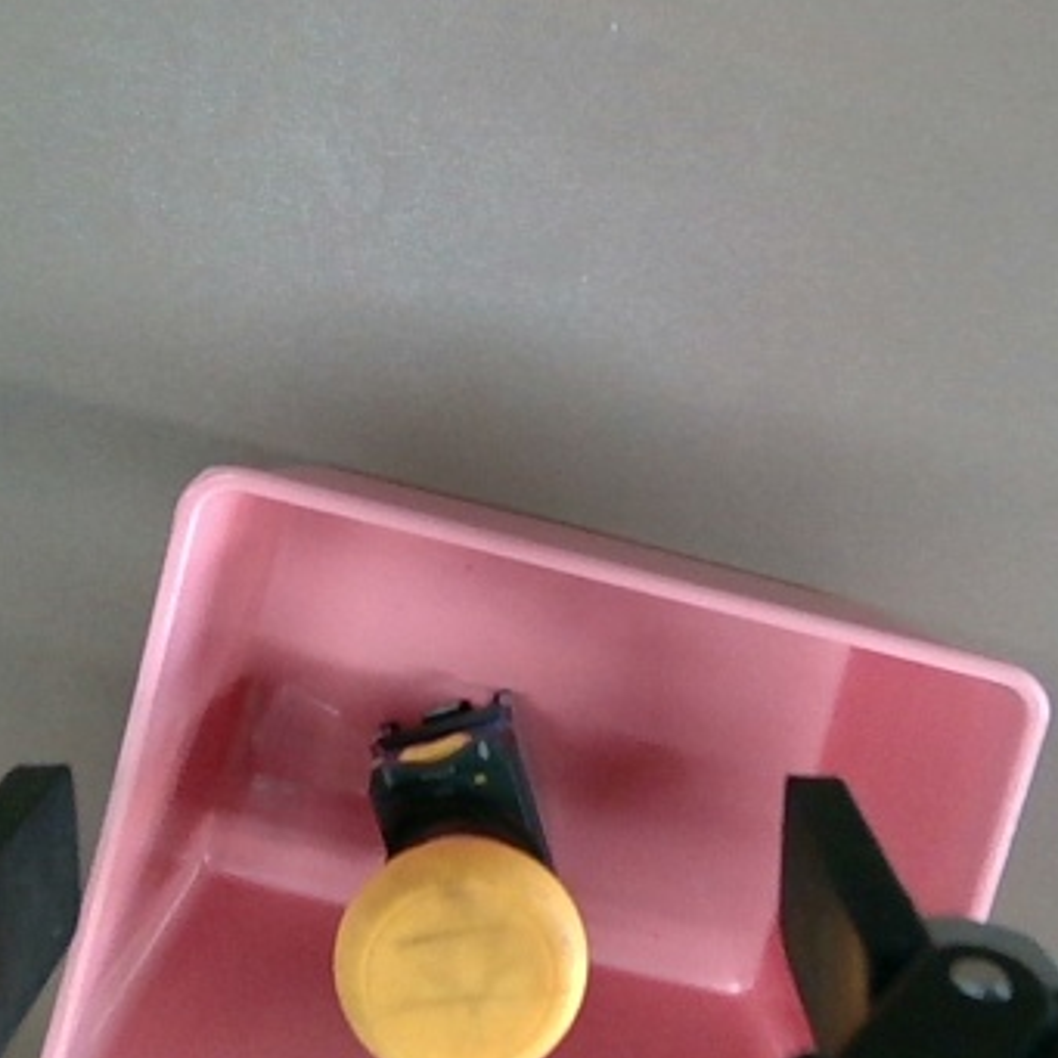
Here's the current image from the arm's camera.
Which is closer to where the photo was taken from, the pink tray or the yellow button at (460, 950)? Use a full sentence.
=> Looking at the pink tray and the yellow button at (460, 950), the camera sits closer to the yellow button.
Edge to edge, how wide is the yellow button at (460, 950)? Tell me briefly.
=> The width of the yellow button at (460, 950) is 38mm.
